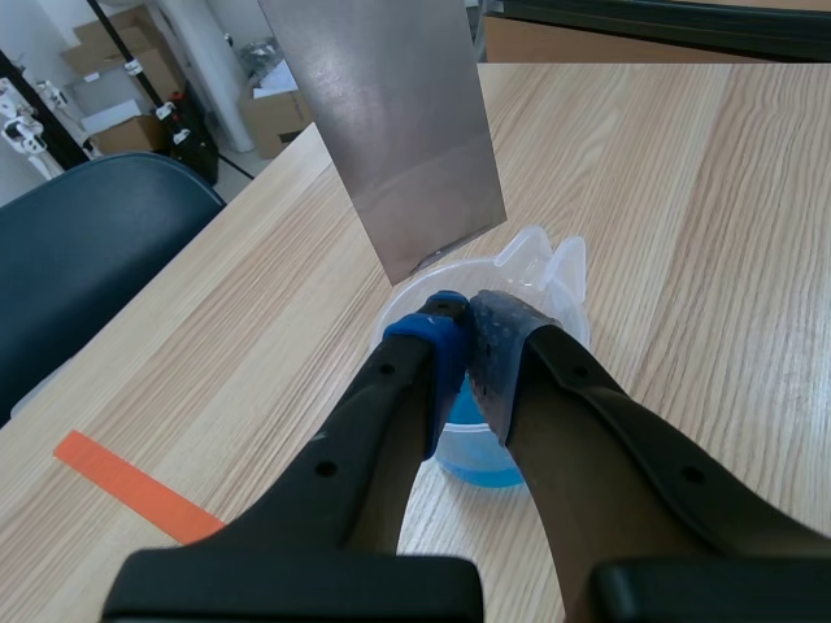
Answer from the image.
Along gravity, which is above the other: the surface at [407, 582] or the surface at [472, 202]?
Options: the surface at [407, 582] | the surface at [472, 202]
the surface at [407, 582]
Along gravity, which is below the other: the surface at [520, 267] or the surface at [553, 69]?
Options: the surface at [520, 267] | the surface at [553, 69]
the surface at [553, 69]
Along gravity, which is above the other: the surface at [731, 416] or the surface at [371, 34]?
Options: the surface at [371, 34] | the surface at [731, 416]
the surface at [371, 34]
